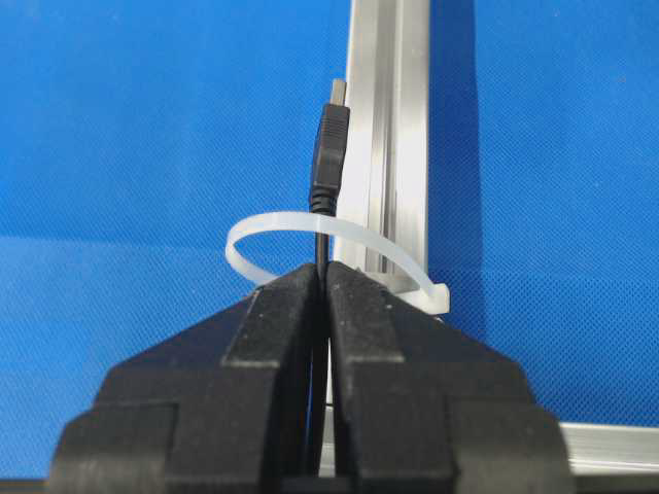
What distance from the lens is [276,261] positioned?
9.36 inches

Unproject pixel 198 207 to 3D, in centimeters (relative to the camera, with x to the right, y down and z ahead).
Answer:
(-4.7, -1.8, 24.9)

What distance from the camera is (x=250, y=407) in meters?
0.072

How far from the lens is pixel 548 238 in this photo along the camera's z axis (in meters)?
0.240

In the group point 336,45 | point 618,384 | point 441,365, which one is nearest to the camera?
point 441,365

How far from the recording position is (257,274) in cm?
18.5

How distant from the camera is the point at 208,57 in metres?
0.281

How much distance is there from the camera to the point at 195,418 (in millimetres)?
71

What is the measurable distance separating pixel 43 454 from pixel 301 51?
18.1 centimetres

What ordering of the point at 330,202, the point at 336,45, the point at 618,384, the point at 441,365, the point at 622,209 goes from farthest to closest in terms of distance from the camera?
the point at 336,45 → the point at 622,209 → the point at 618,384 → the point at 330,202 → the point at 441,365

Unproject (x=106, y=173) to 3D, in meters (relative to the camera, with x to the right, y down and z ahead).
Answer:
(-0.084, -0.032, 0.257)

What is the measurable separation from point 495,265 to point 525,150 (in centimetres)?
5.1

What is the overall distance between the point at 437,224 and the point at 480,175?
2.8 centimetres

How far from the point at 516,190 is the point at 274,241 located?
0.092 metres

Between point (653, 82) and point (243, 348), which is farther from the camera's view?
point (653, 82)

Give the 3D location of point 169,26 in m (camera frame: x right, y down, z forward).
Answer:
(-0.067, -0.099, 0.289)

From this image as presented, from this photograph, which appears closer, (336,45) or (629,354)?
(629,354)

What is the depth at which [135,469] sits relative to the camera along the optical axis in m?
0.064

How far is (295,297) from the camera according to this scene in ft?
0.392

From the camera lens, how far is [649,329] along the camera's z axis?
0.736ft

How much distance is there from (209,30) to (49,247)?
11.5 centimetres

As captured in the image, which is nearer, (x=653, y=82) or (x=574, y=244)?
(x=574, y=244)

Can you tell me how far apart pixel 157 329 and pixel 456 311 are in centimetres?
10.2
